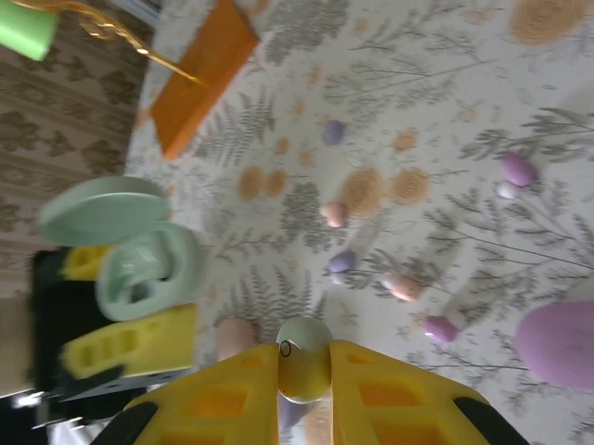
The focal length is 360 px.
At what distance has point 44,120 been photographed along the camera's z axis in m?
0.622

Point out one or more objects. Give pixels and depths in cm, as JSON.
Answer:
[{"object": "case", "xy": [148, 271], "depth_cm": 15.6}, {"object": "pale green earbud", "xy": [303, 357], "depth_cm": 8.8}]

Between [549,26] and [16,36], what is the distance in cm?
54.7

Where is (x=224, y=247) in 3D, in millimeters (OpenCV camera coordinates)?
(-86, 28, 414)

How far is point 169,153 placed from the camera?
1.695ft

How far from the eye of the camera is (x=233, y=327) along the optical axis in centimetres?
34.2

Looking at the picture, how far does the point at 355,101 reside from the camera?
325mm

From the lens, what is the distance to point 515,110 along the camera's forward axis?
235 millimetres

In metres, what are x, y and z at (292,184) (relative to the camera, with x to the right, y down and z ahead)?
(-0.007, -0.037, 0.359)

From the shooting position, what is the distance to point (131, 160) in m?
0.637

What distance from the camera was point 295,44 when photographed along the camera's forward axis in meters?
0.396

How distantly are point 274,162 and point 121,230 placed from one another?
0.233 meters

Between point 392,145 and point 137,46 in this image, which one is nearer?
point 392,145

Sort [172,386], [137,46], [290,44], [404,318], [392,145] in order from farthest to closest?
[137,46], [290,44], [392,145], [404,318], [172,386]

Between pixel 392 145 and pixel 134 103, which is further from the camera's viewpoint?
pixel 134 103

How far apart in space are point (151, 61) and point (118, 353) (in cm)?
64.0

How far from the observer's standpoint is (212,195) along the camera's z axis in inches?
17.66

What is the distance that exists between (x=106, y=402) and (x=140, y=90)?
704 mm
